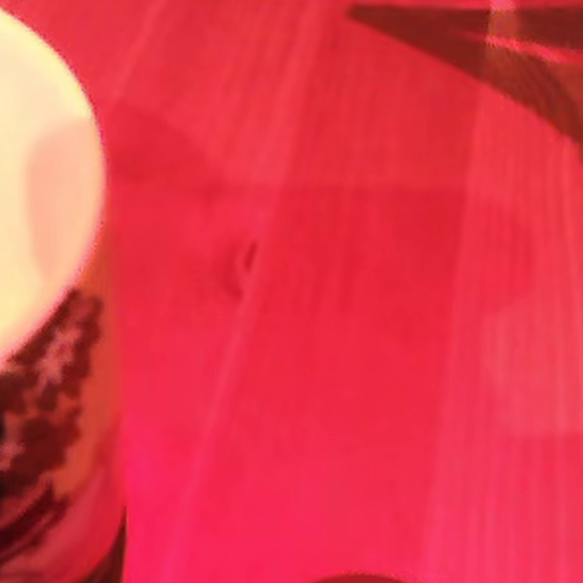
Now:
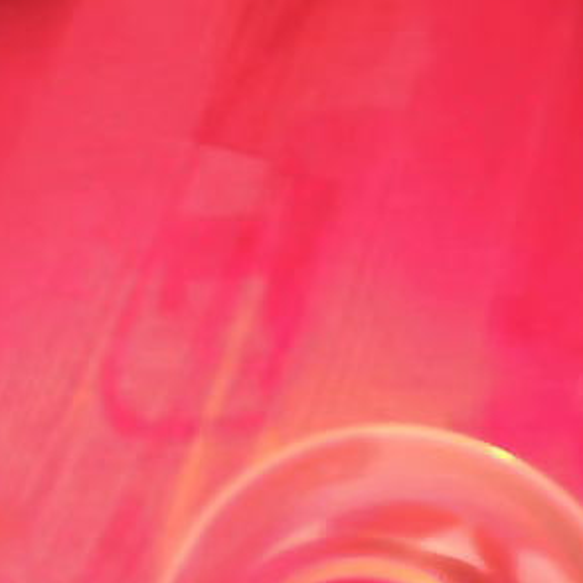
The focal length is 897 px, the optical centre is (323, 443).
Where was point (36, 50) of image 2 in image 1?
out of view
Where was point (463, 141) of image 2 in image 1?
[70, 27]
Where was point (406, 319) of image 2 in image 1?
out of view
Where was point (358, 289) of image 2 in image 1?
out of view
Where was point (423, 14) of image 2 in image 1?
out of view
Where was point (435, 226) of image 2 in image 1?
hidden
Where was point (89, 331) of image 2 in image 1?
out of view
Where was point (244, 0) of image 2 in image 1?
out of view
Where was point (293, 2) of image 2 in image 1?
out of view
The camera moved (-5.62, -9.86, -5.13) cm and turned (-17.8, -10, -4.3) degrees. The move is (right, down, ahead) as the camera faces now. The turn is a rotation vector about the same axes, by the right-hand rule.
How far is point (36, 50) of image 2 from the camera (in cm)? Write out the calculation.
In image 1: out of view, so can't triangulate
Depth: about 26.3 cm
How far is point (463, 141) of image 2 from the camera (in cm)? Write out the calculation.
In image 1: (70, 27)
Lens distortion: small
Without the rotation = (70, 27) rotated by (17.8, 10, 4.3) degrees = (245, -377)
Shift in y = -377 - 141 = -518 px
Pixels from centre = -377 - 443 = -820 px
Depth = (focal length * move down - pixels from centre * move ahead) / shift = (897 * (-9.86) - (-820) * (-5.13)) / (-518) = (-8844.42 - 4206.6) / (-518) = -13051.02 / (-518) = 25.2 cm
